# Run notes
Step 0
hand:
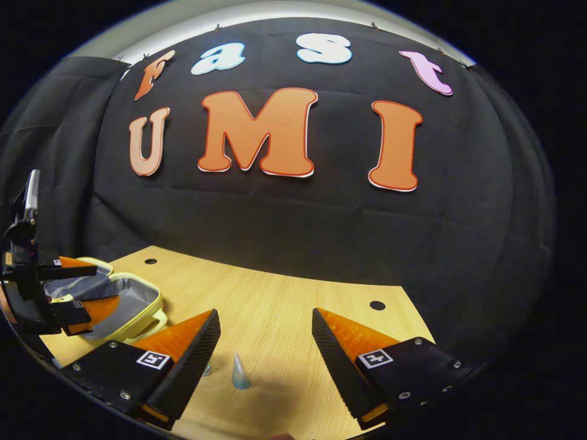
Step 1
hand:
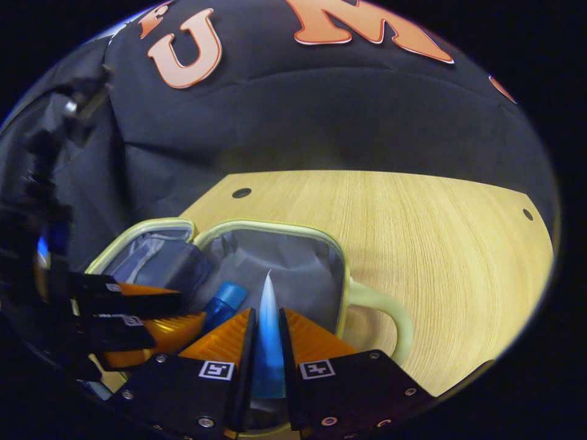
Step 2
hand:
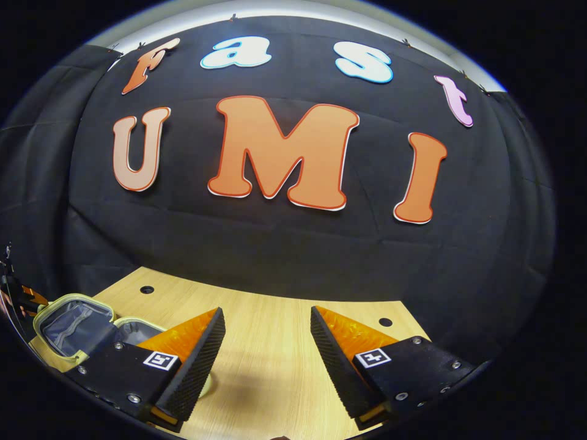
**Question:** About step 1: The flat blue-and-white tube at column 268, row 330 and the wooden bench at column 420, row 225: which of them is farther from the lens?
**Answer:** the wooden bench

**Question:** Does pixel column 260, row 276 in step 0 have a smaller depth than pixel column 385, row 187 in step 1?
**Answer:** no

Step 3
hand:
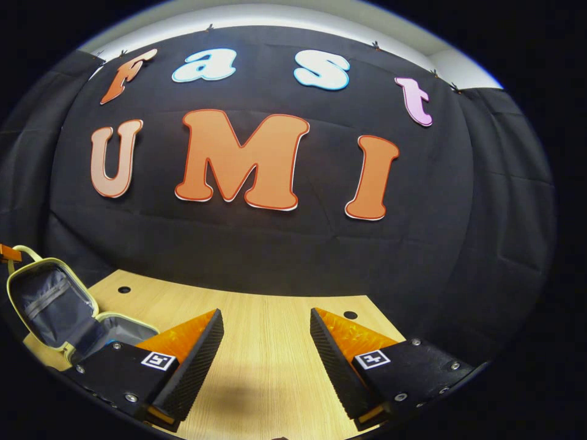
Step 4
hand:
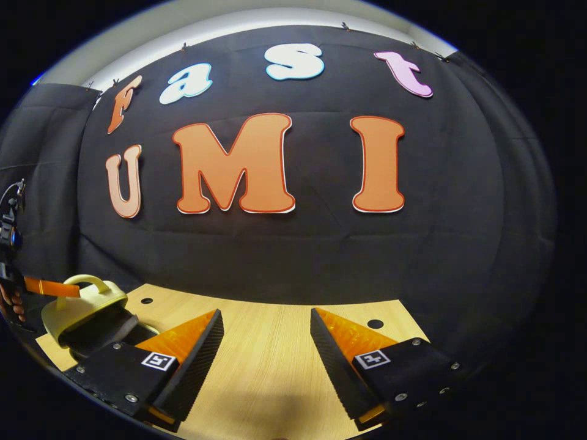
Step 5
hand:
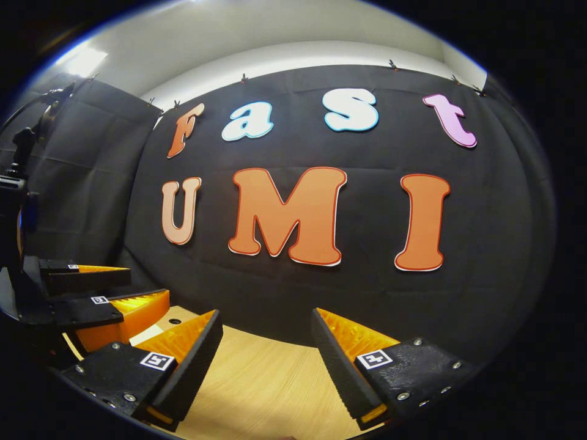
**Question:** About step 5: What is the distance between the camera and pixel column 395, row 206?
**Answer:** 483 mm

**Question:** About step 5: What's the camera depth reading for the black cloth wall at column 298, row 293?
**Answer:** 557 mm

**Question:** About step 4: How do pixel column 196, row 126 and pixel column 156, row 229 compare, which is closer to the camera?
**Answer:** pixel column 196, row 126

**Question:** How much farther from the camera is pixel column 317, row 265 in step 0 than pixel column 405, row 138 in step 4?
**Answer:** 186 mm

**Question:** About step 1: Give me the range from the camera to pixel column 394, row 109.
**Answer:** 319 mm

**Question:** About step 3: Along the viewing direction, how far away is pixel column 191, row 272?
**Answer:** 614 mm

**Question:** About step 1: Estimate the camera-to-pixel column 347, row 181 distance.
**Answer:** 479 mm

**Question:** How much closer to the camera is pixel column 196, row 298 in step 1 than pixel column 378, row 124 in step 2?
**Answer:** 198 mm

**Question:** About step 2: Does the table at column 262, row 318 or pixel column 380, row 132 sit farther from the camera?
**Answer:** the table at column 262, row 318

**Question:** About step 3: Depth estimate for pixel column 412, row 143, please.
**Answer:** 560 mm

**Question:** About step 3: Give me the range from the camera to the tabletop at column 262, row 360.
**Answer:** 371 mm

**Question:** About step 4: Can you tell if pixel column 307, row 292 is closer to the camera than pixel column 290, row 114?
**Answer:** no

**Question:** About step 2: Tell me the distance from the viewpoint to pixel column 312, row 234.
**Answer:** 535 mm

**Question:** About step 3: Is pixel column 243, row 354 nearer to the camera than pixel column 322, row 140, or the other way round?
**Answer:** pixel column 243, row 354

